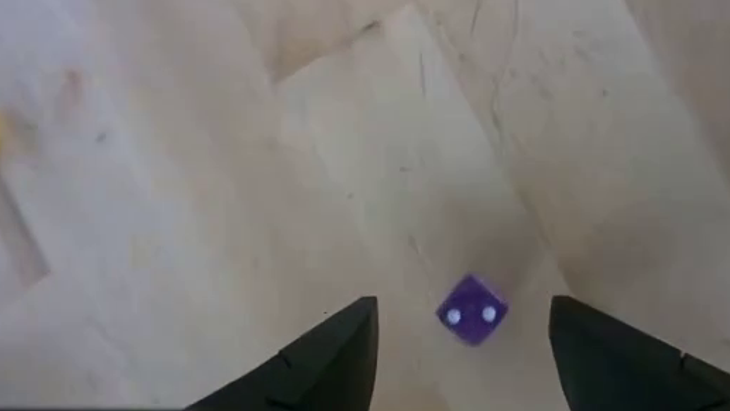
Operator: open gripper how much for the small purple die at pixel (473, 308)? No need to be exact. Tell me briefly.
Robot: The small purple die at pixel (473, 308) measures 13 mm across.
